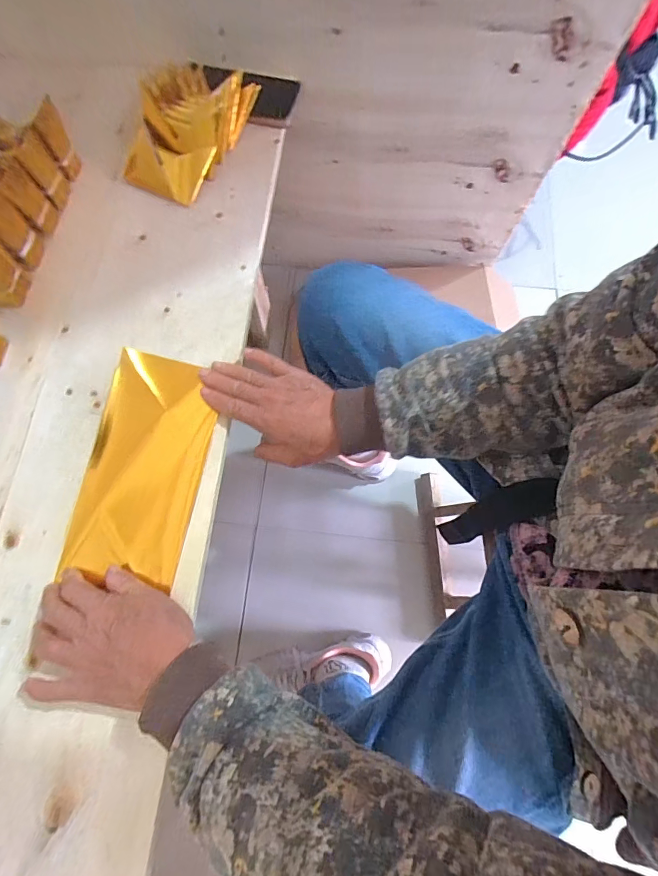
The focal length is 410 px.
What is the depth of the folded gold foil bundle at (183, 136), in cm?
50.3
